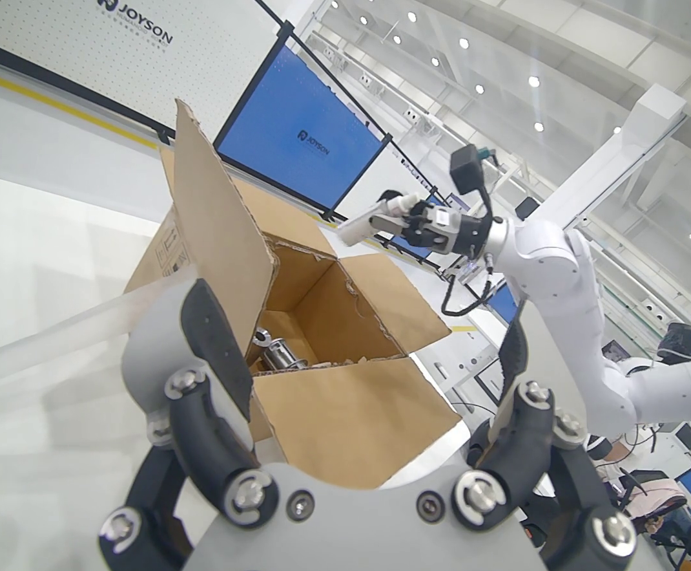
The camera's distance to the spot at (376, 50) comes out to 6.78 meters.
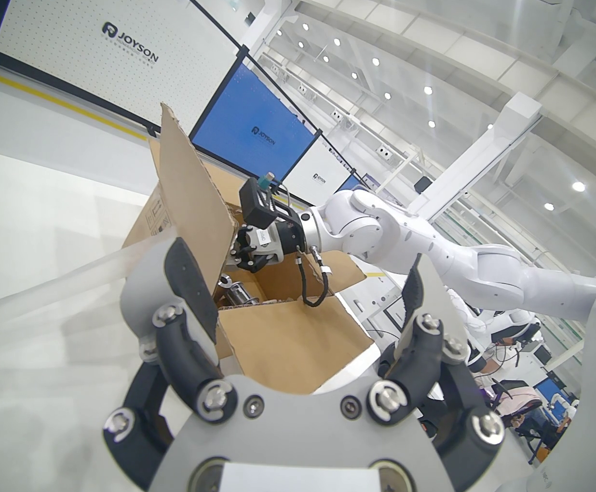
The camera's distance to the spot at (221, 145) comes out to 2.59 meters.
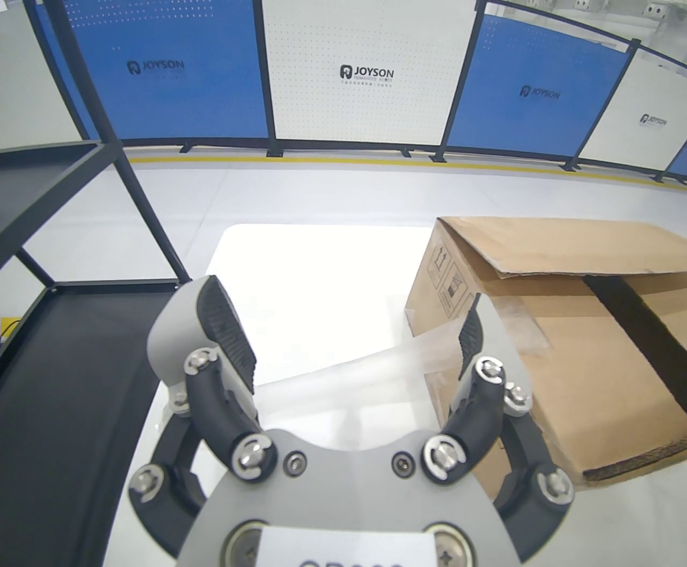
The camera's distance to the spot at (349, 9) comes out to 1.58 meters.
